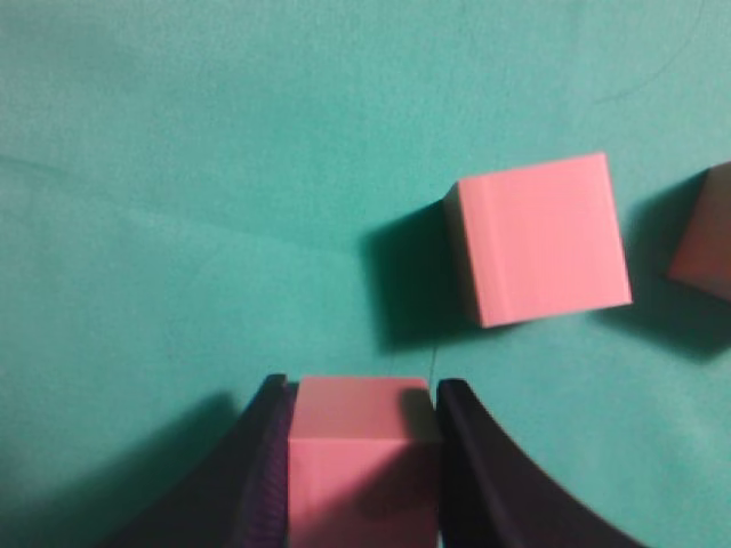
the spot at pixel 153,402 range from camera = 145 mm
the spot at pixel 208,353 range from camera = 145 mm
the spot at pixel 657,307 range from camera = 141 mm
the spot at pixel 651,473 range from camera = 140 mm
